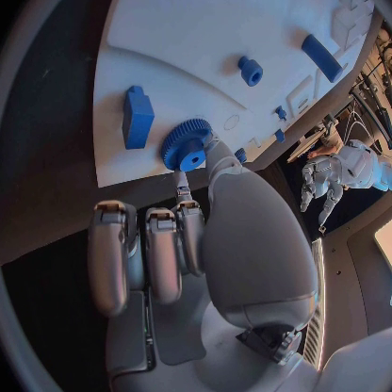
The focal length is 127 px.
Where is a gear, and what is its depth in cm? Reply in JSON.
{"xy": [186, 143], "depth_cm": 12.0}
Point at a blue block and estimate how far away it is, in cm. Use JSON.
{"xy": [138, 115], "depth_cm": 5.5}
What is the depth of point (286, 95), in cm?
15.7
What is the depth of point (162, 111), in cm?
8.7
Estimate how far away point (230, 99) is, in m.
0.115
